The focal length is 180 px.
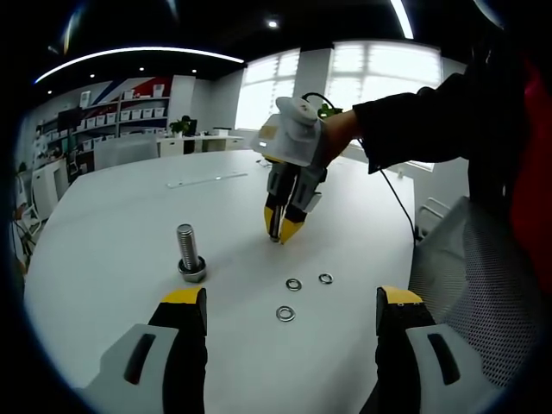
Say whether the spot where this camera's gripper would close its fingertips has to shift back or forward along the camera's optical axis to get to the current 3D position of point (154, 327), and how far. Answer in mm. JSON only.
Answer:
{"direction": "back", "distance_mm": 60}

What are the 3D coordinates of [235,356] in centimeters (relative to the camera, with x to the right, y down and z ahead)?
(-4.4, 12.6, 11.7)

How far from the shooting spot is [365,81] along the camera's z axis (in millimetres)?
2116

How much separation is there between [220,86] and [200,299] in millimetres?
6363

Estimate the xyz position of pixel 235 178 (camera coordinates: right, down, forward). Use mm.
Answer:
(-173, -110, 601)

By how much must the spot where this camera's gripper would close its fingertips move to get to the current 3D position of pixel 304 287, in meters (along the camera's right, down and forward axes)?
(0.020, 0.035, 0.094)

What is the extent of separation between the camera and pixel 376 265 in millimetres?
264

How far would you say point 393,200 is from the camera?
64.3 centimetres

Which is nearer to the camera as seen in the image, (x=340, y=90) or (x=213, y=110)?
(x=340, y=90)

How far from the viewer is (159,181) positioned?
0.490m

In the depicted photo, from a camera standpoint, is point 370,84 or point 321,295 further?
point 370,84

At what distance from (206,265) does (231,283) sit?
0.047m

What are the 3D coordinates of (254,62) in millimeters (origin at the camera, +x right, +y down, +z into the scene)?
(-836, -3901, 3566)

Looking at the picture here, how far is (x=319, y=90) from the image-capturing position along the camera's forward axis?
103.73 inches

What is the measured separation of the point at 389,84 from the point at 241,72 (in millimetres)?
3971

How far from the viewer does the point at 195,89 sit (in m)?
4.419

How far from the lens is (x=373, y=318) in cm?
16.8

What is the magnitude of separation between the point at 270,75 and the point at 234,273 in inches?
176.71

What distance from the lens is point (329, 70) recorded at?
2406 mm

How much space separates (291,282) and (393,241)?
0.849 ft

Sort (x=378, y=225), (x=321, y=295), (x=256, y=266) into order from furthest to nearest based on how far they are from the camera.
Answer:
1. (x=378, y=225)
2. (x=256, y=266)
3. (x=321, y=295)

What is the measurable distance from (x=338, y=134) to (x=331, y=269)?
18.7 centimetres

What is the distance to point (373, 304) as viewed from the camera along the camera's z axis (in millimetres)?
189

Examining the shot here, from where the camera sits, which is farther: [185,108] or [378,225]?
[185,108]

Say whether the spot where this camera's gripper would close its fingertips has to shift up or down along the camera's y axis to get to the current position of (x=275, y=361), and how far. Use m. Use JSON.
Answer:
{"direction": "down", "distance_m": 0.072}

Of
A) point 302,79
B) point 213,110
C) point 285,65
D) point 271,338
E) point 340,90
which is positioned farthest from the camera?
point 213,110

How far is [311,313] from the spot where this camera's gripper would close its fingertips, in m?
0.082
